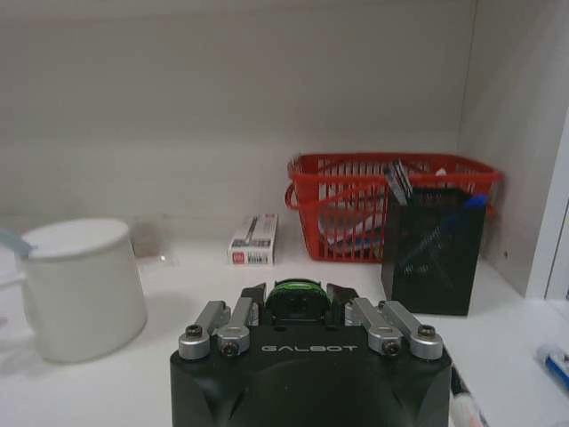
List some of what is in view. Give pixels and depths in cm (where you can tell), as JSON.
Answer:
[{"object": "black pen cup", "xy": [432, 250], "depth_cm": 30.8}, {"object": "white mug", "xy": [79, 286], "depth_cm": 26.2}, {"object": "red basket", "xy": [356, 209], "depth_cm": 40.2}, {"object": "car", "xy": [297, 301]}]

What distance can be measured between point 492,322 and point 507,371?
6.5 cm

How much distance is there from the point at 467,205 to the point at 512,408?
5.97 inches

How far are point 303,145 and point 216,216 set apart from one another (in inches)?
7.82

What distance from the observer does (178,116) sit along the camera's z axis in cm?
57.2

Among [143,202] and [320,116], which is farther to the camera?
[143,202]

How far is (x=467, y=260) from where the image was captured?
307 millimetres

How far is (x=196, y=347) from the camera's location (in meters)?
0.114

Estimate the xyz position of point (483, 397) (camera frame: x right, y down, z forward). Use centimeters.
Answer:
(14.1, 12.6, 23.8)

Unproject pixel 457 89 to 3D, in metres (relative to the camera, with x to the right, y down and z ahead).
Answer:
(0.263, -0.188, 0.512)

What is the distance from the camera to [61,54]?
1.844 feet

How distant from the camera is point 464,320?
0.320 metres

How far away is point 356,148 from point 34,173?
58.3cm

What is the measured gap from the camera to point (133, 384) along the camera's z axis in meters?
0.255

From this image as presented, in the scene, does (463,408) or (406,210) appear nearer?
(463,408)

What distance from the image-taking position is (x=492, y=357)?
27.4 cm

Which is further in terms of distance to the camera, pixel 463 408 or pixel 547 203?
pixel 547 203

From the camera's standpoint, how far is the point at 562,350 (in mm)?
256
